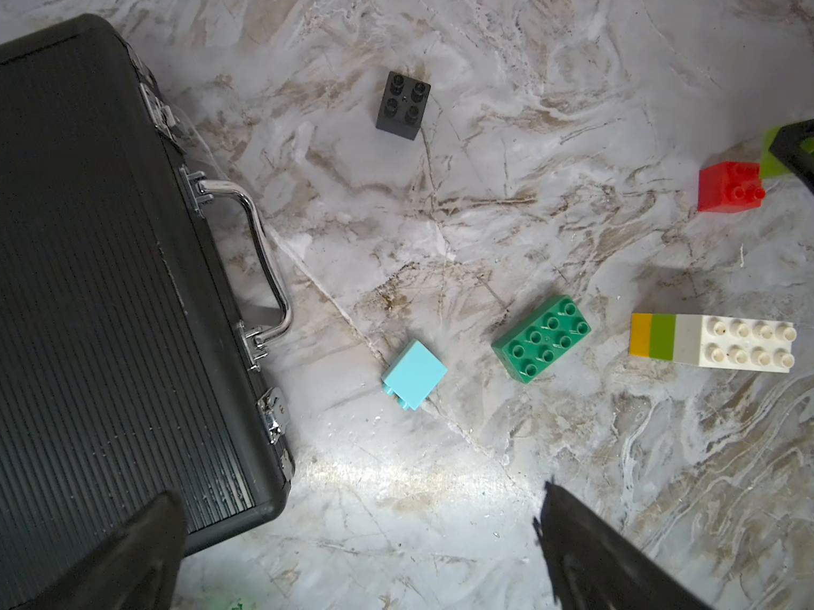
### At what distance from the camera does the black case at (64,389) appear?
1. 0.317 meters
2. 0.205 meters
2

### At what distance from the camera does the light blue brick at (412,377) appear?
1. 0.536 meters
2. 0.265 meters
2

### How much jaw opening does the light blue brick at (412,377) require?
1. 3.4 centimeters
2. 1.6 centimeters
1

